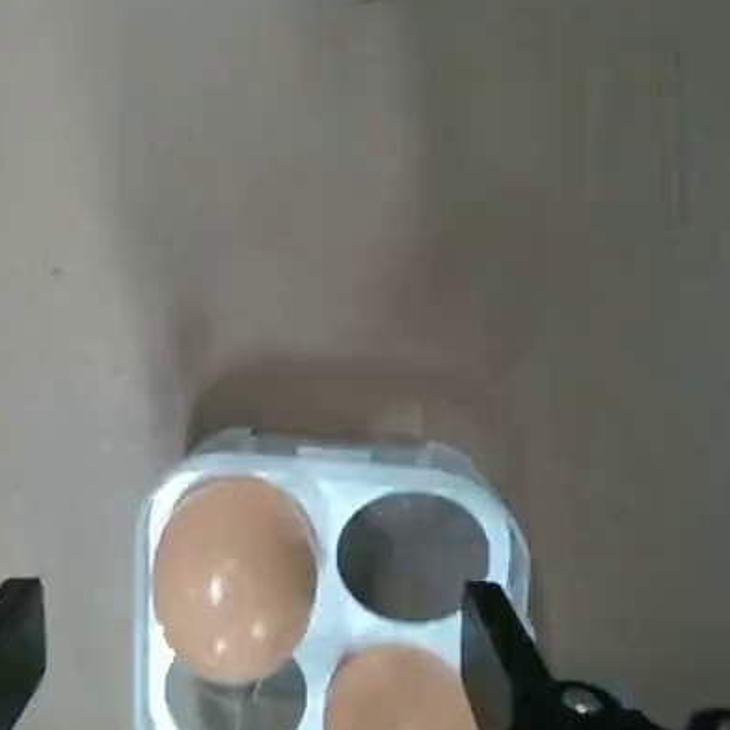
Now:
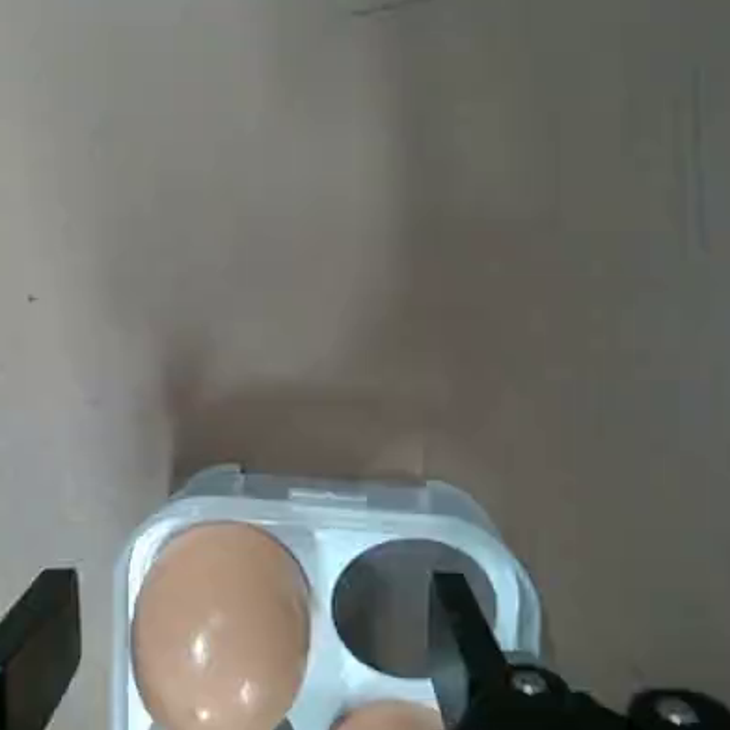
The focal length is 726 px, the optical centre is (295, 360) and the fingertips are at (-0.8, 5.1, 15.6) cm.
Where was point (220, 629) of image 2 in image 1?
[234, 573]
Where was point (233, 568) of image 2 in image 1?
[245, 519]
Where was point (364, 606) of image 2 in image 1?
[367, 554]
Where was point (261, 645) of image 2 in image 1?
[271, 588]
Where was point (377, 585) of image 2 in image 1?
[379, 538]
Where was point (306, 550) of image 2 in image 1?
[312, 502]
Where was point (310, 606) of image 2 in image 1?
[316, 553]
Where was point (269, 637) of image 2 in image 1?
[278, 581]
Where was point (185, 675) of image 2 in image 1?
[202, 614]
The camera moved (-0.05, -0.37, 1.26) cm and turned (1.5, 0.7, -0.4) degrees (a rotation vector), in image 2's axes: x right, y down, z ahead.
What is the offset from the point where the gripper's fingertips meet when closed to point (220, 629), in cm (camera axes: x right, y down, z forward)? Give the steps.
Match in image 1: (234, 573)
Lens distortion: small
Without the rotation = (234, 573) rotated by (-1.5, -0.7, 0.4) degrees = (223, 594)
Disparity in y = 594 - 629 = -35 px
Pixels from centre = 594 - 360 = 234 px
Depth = (focal length × move down - pixels from centre × move ahead) / disparity = (726 × (-0.37) - 234 × 1.26) / (-35) = (-268.62 - 294.84) / (-35) = -563.46 / (-35) = 16.1 cm
Right of the camera = (x - centre x) × depth / focal length = (220 - 295) × 16.1 / 726 = -1.7 cm
Down from the camera = (y - centre y) × depth / focal length = (629 - 360) × 16.1 / 726 = 6.0 cm
From the fingertips = (right, down, depth) - fingertips = (-1.7, 6.0, 16.1) - (-0.8, 5.1, 15.6) = (-0.9, 0.9, 0.5) cm
Would the fingertips close on that exact spot? yes
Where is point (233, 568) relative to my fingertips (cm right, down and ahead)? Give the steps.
Match in image 1: (245, 519)
Lens distortion: small
Without the rotation = (245, 519) rotated by (-1.5, -0.7, 0.4) degrees = (235, 539)
Disparity in y = 539 - 568 = -29 px
Pixels from centre = 539 - 360 = 179 px
Depth = (focal length × move down - pixels from centre × move ahead) / disparity = (726 × (-0.37) - 179 × 1.26) / (-29) = (-268.62 - 225.54) / (-29) = -494.16 / (-29) = 17.0 cm
Right of the camera = (x - centre x) × depth / focal length = (233 - 295) × 17.0 / 726 = -1.5 cm
Down from the camera = (y - centre y) × depth / focal length = (568 - 360) × 17.0 / 726 = 4.9 cm
From the fingertips = (right, down, depth) - fingertips = (-1.5, 4.9, 17.0) - (-0.8, 5.1, 15.6) = (-0.7, -0.2, 1.4) cm
Would the fingertips close on that exact spot? maybe
